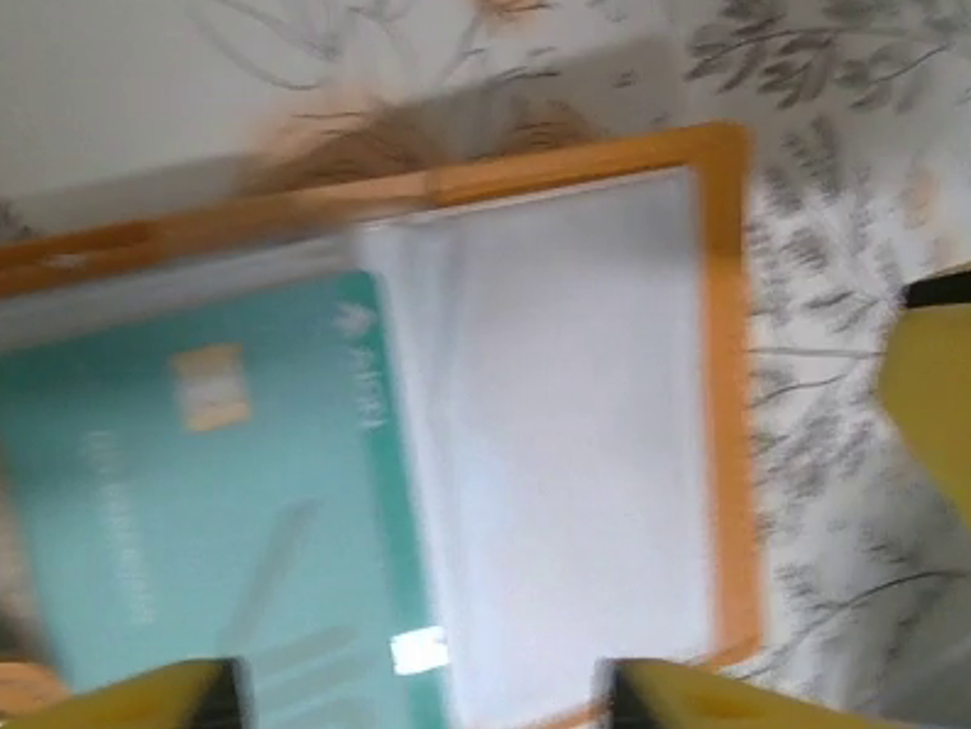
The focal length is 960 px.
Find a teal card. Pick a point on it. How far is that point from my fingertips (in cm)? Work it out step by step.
Where the fingertips would meet: at (425, 702), depth ~ 9.4 cm
Teal card: at (228, 500), depth ~ 13.2 cm
Ahead = object depth - fingertip depth = 13.2 - 9.4 = 3.8 cm
Right of the fingertips ~ -2.6 cm
Down from the fingertips ~ -1.4 cm
Straight-line distance = sqrt(ahead**2 + right**2 + down**2) = sqrt(3.8**2 + (-2.6)**2 + (-1.4)**2) = 4.8 cm
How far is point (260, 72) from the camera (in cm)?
14.0
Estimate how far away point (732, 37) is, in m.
0.19
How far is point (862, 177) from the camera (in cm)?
22.2
